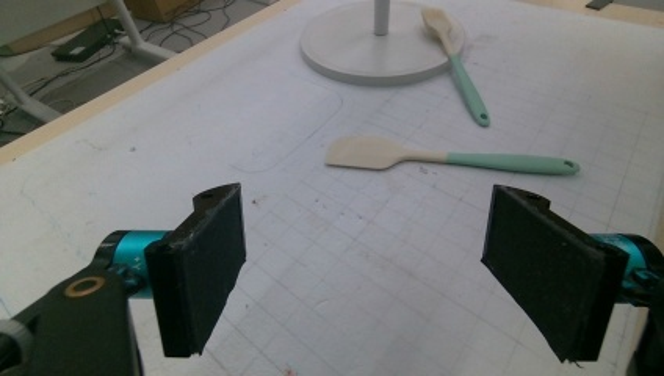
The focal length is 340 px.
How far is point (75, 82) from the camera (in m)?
1.659
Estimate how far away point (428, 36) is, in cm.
41.8
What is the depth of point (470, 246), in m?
0.241
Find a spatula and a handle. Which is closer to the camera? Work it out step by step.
Spatula: at (360, 152), depth: about 31.0 cm
Handle: at (469, 91), depth: about 34.3 cm
Comparison: 31.0 < 34.3
Answer: spatula
